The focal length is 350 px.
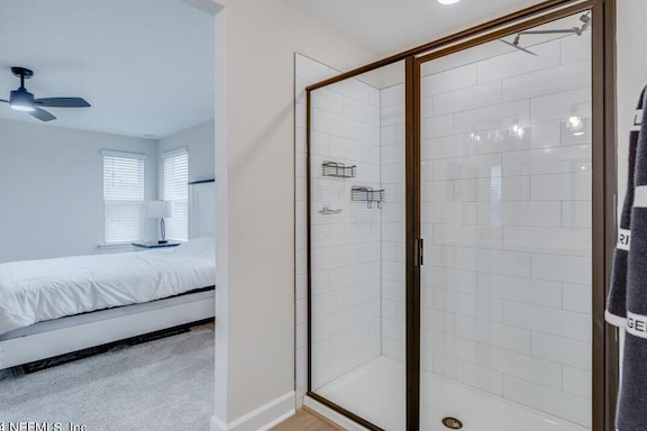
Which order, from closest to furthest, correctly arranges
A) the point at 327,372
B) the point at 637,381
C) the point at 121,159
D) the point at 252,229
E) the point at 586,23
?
the point at 637,381 → the point at 586,23 → the point at 252,229 → the point at 327,372 → the point at 121,159

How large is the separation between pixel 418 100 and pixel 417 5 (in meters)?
0.84

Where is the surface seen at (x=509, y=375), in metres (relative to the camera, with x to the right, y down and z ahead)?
(1.17, 1.01, 2.21)

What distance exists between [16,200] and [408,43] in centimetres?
562

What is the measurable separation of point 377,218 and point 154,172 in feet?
16.3

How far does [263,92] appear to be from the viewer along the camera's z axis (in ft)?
6.43

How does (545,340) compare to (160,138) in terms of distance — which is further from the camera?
(160,138)

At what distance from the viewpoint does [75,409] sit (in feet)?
7.24

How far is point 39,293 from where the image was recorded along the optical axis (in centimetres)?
275

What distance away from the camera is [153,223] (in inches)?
246

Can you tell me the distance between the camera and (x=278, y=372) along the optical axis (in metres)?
2.09

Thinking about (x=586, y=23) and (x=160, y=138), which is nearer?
(x=586, y=23)

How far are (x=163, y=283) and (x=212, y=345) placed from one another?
2.58 ft

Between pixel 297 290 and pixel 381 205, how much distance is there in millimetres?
1023

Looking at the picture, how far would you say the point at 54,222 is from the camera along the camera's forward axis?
5224 mm

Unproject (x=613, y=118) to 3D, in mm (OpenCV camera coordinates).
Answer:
(932, -312, 1112)

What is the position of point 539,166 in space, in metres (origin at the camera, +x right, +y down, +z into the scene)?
(1.26, -0.29, 2.03)

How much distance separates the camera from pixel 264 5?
196 centimetres

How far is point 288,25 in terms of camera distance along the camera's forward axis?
2.09 metres

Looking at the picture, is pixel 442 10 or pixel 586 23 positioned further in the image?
pixel 442 10

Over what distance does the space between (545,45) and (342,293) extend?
1.96 m

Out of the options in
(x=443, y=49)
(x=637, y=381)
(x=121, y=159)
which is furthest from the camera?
(x=121, y=159)

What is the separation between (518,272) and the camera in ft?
7.08
